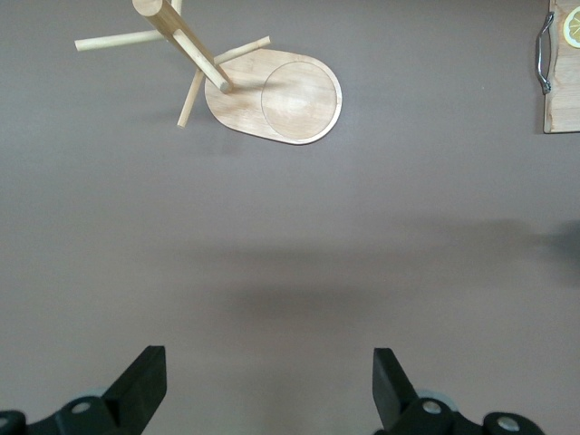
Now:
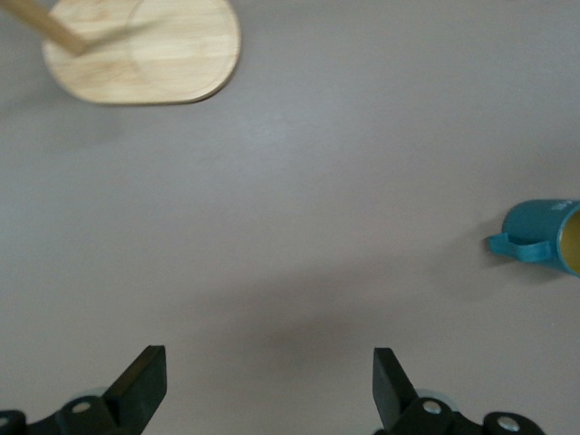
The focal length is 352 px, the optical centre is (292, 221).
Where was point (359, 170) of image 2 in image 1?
[395, 221]
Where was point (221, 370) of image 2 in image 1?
[263, 329]
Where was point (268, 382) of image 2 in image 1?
[292, 345]
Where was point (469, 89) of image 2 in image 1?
[488, 186]
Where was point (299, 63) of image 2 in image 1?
[375, 137]
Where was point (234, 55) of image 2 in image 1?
[332, 121]
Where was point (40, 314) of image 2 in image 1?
[151, 260]
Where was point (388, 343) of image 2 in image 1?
[380, 341]
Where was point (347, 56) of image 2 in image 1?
[410, 141]
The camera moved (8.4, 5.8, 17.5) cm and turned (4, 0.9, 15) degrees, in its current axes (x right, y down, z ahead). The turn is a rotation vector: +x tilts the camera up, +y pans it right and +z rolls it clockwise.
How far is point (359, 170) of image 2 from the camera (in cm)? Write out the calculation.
Same point in image 1: (395, 221)
Lens distortion: small
Corrected for the turn = (395, 221) rotated by (-4, -0.9, -15) degrees = (389, 219)
Disparity in y = 219 - 170 = 49 px
Pixels from centre = 219 - 221 = -2 px
Depth = (focal length · move down - pixels from centre · move ahead) / disparity = (352 · 5.8 - (-2) · 17.5) / 49 = (2041.6 - (-35)) / 49 = 2076.6 / 49 = 42.4 cm
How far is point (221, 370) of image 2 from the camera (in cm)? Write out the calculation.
Same point in image 1: (263, 329)
Lens distortion: small
Corrected for the turn = (263, 329) rotated by (-4, -0.9, -15) degrees = (290, 361)
Disparity in x = 290 - 221 = 69 px
Pixels from centre = 290 - 292 = -2 px
Depth = (focal length · move right - pixels from centre · move ahead) / disparity = (352 · 8.4 - (-2) · 17.5) / 69 = (2956.8 - (-35)) / 69 = 2991.8 / 69 = 43.4 cm
